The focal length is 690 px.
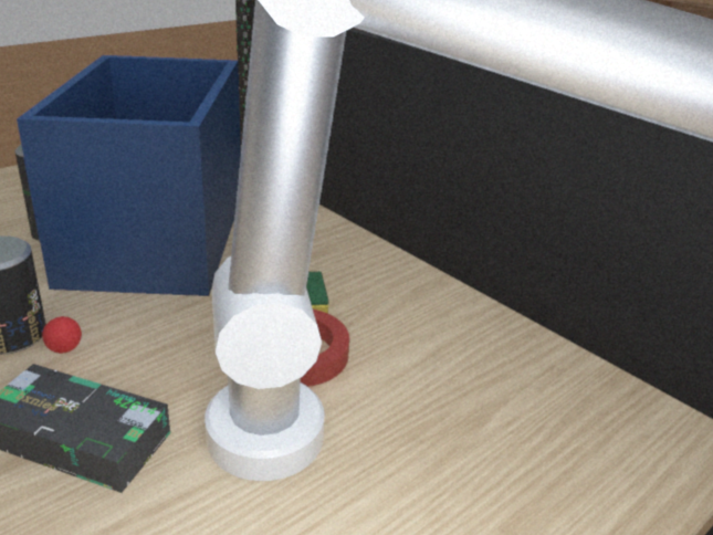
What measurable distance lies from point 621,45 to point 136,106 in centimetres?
80.2

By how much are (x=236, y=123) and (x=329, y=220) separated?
20.2 centimetres

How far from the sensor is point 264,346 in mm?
539

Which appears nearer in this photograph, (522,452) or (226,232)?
(522,452)

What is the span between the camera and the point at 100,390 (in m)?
0.636

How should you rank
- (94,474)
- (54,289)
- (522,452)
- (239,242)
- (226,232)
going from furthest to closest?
1. (226,232)
2. (54,289)
3. (522,452)
4. (94,474)
5. (239,242)

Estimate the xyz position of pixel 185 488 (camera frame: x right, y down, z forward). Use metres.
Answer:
(-0.147, 0.189, 0.592)

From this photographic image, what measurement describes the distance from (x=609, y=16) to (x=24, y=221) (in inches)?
34.61

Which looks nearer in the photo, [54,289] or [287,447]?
[287,447]

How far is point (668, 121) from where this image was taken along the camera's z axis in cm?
40.9

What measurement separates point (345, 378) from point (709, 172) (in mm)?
486

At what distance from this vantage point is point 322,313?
2.591 ft

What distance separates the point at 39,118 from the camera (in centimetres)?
73.7

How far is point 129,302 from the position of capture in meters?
0.830

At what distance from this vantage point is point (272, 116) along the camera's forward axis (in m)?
0.464

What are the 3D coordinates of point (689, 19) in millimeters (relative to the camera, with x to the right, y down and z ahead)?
(186, -139, 390)

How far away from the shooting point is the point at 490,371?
2.473 feet
